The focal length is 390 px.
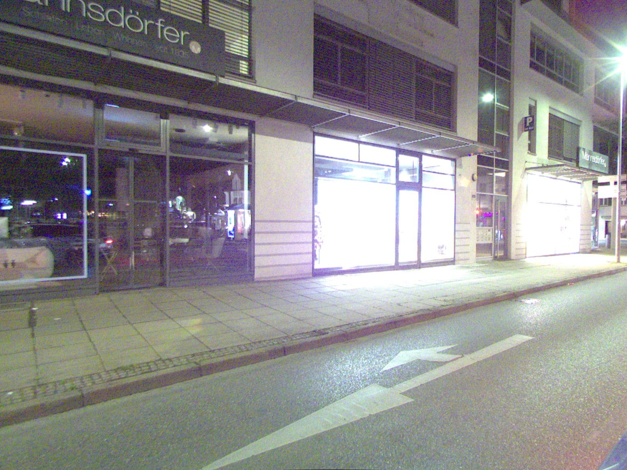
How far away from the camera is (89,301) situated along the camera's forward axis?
640cm

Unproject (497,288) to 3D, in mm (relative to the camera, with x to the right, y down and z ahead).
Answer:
(4111, 1150, 8502)

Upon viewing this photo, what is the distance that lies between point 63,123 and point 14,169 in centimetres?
943

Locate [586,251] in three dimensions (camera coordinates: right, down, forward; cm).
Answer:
(1450, 85, 1996)

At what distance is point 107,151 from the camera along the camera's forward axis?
7249mm

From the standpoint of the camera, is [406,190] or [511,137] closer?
[406,190]

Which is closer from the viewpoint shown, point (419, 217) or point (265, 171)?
point (265, 171)

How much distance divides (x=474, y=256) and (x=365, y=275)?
5954 millimetres

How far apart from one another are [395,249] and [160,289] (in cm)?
671

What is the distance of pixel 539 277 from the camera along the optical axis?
10362 mm

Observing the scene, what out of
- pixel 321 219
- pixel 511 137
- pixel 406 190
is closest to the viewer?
pixel 321 219

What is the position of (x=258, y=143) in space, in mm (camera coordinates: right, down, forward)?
(-1218, -1978, 8763)

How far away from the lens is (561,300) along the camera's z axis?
770 cm

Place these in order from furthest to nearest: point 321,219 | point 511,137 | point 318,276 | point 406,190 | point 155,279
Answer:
point 511,137 → point 406,190 → point 321,219 → point 318,276 → point 155,279

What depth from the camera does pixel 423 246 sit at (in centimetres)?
1340

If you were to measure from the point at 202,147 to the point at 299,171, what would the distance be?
4.00 metres

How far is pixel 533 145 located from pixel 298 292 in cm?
1436

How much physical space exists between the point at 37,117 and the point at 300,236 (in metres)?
6.32

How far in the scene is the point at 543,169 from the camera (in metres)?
16.3

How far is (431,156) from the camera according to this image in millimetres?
13335

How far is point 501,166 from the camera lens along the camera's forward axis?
14989 mm

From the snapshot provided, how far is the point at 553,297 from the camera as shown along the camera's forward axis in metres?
8.04
